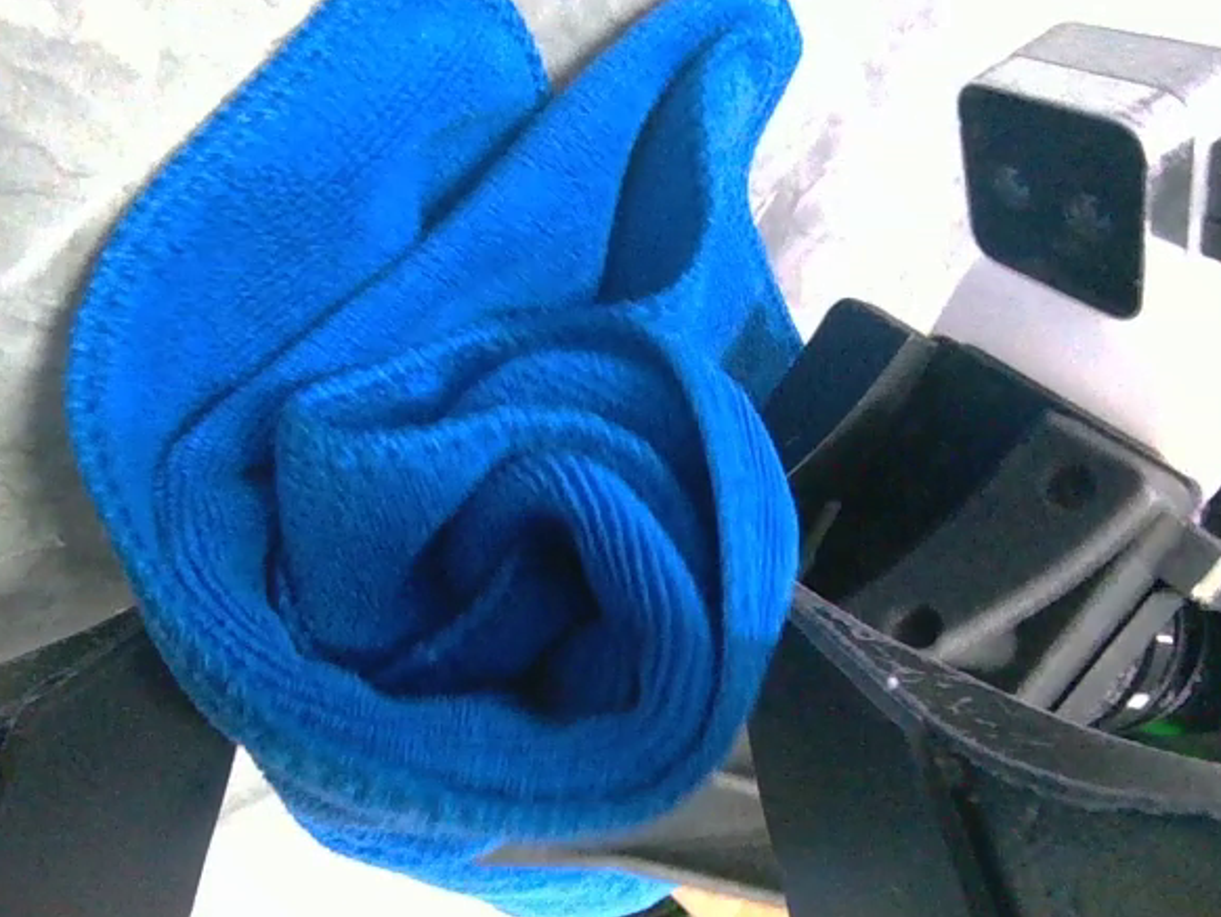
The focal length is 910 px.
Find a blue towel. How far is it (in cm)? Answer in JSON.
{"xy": [435, 336], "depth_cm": 12.8}
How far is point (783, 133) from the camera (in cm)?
20.3
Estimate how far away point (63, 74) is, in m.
0.094
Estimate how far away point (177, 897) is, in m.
0.116
